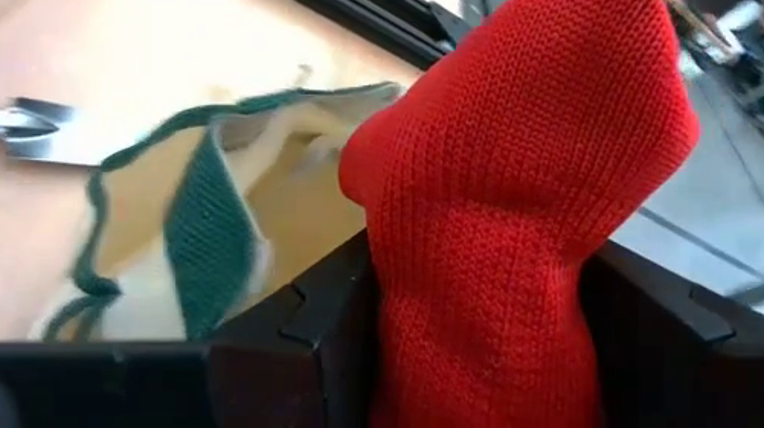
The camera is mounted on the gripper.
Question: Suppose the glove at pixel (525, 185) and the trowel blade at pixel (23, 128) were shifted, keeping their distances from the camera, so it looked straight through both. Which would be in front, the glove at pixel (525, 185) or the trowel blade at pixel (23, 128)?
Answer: the glove

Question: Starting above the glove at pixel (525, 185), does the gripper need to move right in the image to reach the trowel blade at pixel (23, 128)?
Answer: no

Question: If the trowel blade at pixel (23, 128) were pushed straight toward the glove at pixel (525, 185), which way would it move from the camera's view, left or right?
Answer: right

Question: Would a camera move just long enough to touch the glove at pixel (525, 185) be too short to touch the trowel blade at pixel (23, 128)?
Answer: yes

